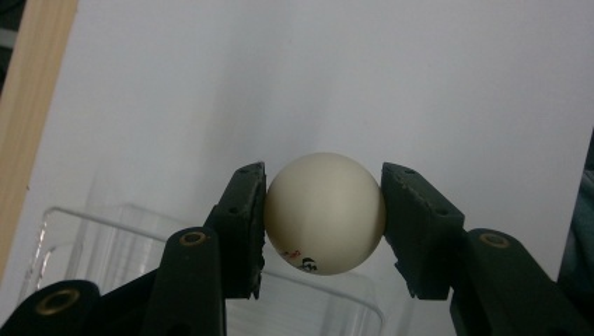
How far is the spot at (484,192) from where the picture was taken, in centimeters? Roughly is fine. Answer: 25 centimeters
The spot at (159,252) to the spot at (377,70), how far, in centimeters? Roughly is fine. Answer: 27 centimeters
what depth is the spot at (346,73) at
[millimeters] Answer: 274 millimeters
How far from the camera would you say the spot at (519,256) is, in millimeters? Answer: 62 millimeters
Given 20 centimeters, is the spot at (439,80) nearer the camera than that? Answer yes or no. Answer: no
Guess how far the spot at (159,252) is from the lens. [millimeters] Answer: 296 millimeters
